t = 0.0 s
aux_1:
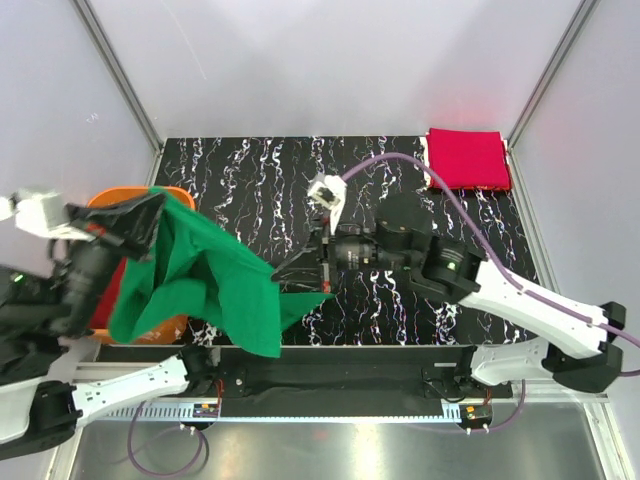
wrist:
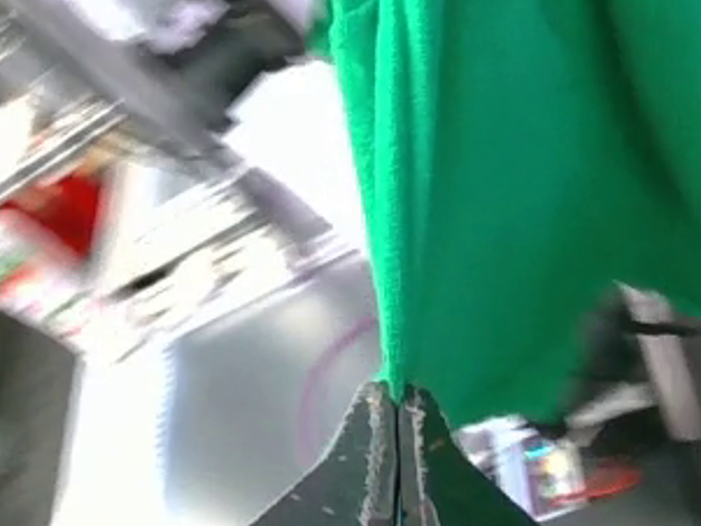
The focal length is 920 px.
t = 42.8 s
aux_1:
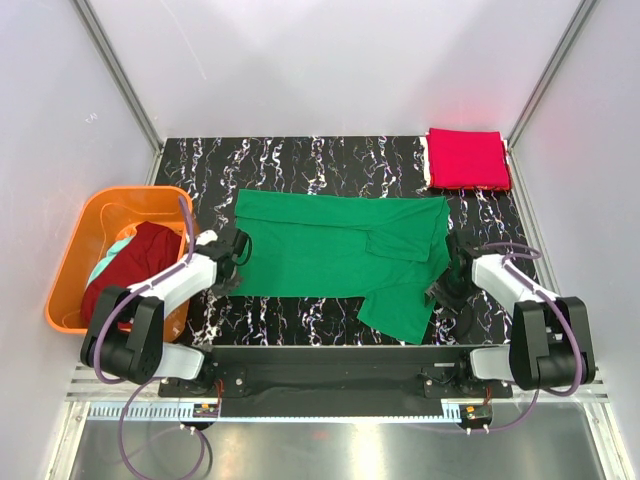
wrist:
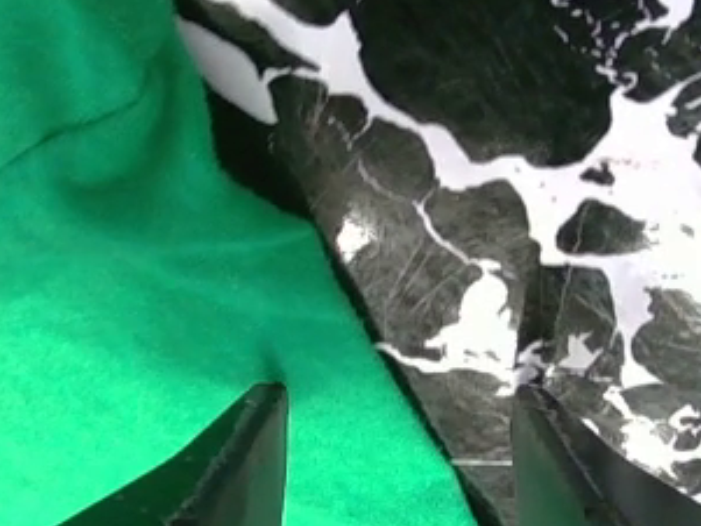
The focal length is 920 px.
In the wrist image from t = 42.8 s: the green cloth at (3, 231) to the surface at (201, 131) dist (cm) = 3.2
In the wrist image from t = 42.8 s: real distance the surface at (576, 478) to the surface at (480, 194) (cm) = 3.9
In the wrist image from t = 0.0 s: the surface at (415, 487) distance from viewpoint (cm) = 10.1
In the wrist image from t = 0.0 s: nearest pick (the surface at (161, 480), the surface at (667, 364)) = surface at (667, 364)
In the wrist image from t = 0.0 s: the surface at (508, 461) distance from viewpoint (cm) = 60.7
